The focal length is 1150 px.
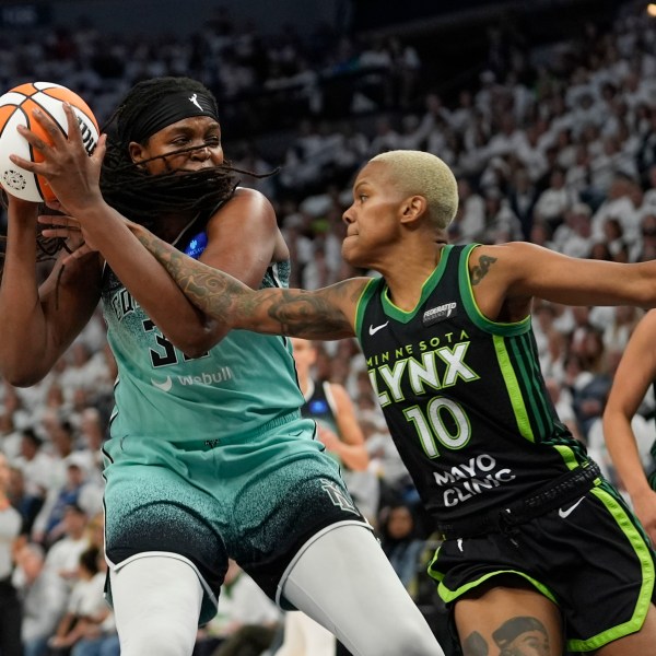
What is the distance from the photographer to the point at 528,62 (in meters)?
17.0

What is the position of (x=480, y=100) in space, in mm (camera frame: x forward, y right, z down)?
(16156, 2137, -3194)

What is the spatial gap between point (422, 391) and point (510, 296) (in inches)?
13.8

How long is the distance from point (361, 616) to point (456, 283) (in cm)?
94

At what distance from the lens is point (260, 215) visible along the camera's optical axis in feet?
11.6

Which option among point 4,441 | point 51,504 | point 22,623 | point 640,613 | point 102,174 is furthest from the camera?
point 4,441

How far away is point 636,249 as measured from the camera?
10367 mm

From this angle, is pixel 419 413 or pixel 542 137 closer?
pixel 419 413

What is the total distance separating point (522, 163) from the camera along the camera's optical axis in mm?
13547

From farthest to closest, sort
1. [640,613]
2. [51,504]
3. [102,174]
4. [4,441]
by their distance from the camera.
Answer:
[4,441], [51,504], [102,174], [640,613]

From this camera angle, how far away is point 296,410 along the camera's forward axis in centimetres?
357

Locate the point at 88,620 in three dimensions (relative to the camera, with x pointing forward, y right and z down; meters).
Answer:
(9.08, -1.89, 2.30)

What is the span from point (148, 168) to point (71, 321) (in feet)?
1.77

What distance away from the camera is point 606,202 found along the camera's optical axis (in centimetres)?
1169

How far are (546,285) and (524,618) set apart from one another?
88cm

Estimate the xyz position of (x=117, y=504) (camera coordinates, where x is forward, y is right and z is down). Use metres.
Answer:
(3.30, -0.60, 0.51)

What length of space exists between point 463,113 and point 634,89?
3.35 m

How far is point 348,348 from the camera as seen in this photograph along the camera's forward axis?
11.6 meters

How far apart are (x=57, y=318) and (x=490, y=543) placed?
149cm

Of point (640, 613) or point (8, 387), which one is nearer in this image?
point (640, 613)

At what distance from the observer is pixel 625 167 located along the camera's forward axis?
1224 centimetres

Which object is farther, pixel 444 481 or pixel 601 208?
pixel 601 208

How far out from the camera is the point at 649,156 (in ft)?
40.2
